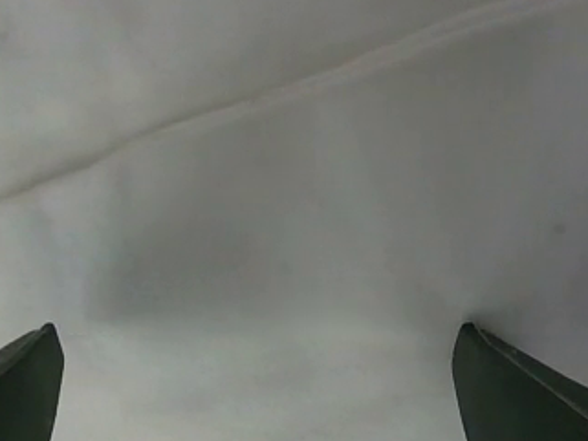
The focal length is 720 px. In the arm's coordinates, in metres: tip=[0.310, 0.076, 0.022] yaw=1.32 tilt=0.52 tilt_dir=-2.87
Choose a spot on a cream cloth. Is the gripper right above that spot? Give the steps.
Cream cloth: at (233, 28)
Going straight down, the gripper lands at: (273, 316)
Error right in the picture ≈ -0.008 m
Error up in the picture ≈ 0.063 m
Picture right, in the arm's axes = (cos(yaw), sin(yaw)) = (cos(1.32), sin(1.32)) = (0.248, 0.969)
Picture up, in the arm's axes = (-sin(yaw), cos(yaw)) = (-0.969, 0.248)
Move = error right × picture right + error up × picture up = -0.008 × (0.248, 0.969) + 0.063 × (-0.969, 0.248) = (-0.063, 0.008) m
New position = tip + move = (0.310, 0.076) + (-0.063, 0.008) = (0.247, 0.084) m
Distance to move = √((-0.063)² + 0.008²) = 0.064 m
Lined up (within 0.02 m)? 0.064 ≥ 0.02, so no
